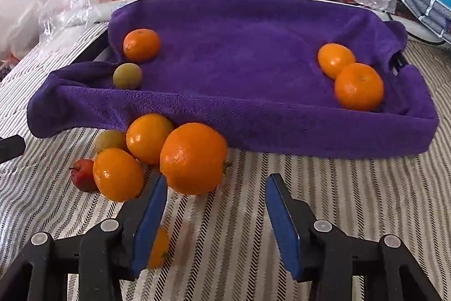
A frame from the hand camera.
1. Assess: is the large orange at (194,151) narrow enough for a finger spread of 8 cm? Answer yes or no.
yes
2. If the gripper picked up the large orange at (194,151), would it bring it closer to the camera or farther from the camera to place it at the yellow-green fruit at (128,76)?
farther
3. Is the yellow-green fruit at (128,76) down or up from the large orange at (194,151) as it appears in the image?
up
